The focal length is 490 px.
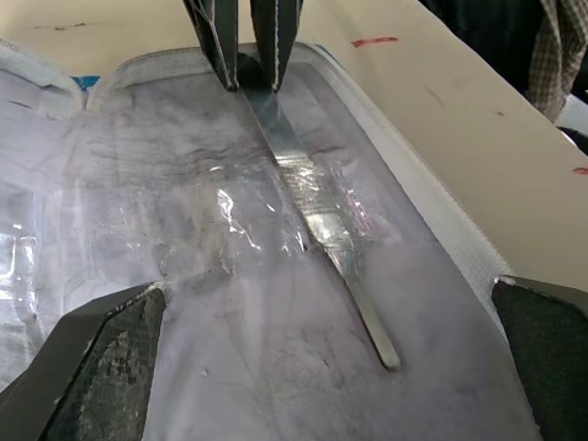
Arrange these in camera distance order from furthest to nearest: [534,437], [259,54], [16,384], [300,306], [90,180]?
[259,54], [90,180], [300,306], [534,437], [16,384]

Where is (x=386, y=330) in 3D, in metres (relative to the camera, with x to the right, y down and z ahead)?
(0.019, 0.023, 0.099)

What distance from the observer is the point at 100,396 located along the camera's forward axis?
0.215ft

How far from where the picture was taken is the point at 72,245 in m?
0.108

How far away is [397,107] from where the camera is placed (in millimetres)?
172

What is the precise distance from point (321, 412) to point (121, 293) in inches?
1.70

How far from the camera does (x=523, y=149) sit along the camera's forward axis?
0.158m

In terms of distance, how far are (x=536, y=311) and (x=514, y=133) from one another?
3.82 inches

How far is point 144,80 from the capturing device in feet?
0.530

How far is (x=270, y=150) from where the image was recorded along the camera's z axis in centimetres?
13.9

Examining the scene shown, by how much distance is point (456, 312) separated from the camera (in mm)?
101

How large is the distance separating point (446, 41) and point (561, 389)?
0.173 meters

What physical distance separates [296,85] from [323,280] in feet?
0.269

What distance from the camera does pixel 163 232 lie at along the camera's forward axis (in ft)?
0.374

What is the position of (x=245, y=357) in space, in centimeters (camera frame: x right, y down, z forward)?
(-0.9, 2.7, 9.5)

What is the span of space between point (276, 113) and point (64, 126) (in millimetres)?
63

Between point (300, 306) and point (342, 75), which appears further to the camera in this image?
point (342, 75)

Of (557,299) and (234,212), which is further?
(234,212)

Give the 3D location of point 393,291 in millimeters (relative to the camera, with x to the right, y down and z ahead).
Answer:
(22, 16, 106)

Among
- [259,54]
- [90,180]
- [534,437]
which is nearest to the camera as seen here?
[534,437]

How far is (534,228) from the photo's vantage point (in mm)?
131

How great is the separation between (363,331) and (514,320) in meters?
0.029

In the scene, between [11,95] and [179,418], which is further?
[11,95]
